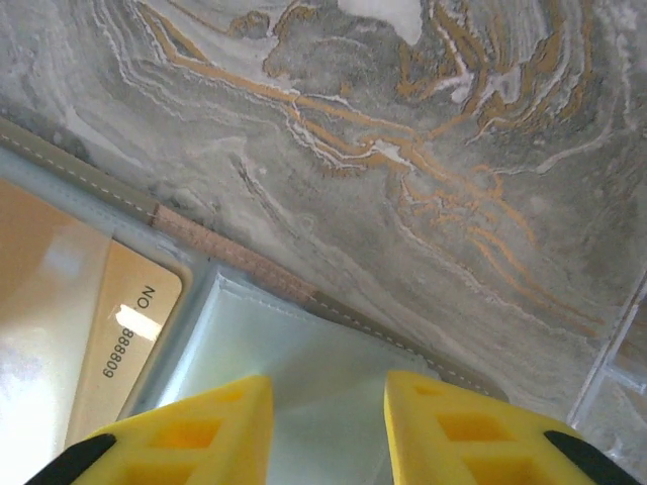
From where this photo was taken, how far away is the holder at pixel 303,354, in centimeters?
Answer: 9.8 centimeters
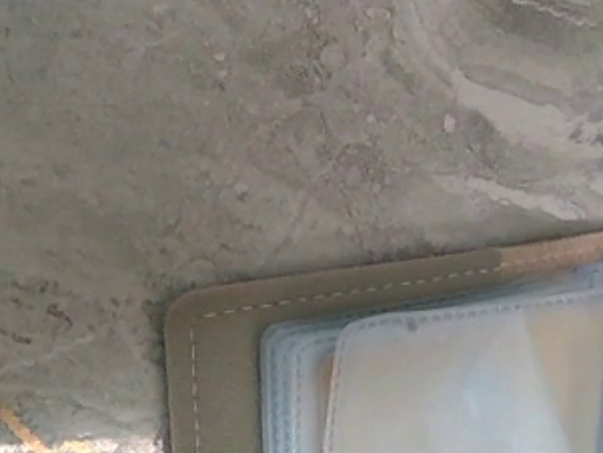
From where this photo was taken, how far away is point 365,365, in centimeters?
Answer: 12.9 centimeters
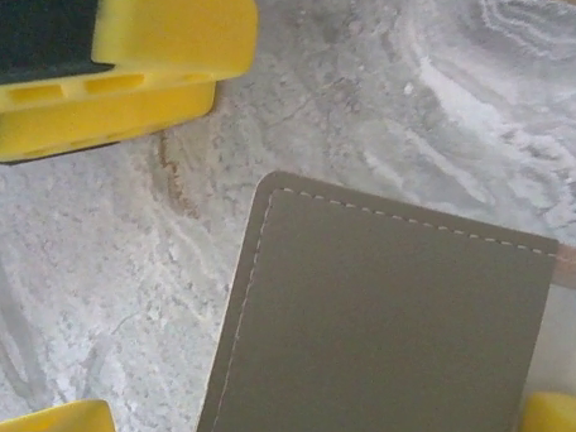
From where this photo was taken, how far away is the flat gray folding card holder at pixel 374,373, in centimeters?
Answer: 9.0 centimeters
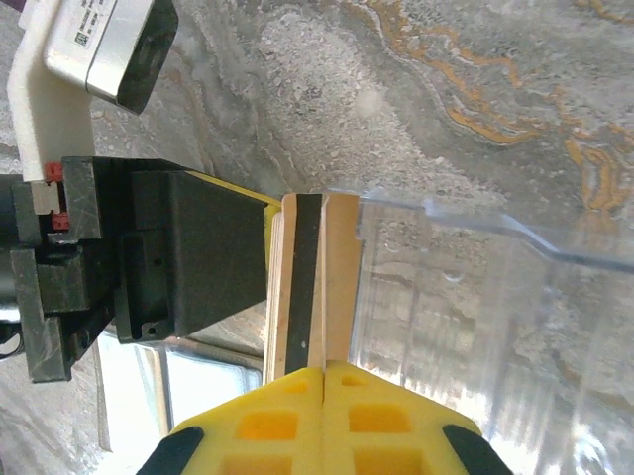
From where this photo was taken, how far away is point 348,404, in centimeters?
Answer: 7.1 centimeters
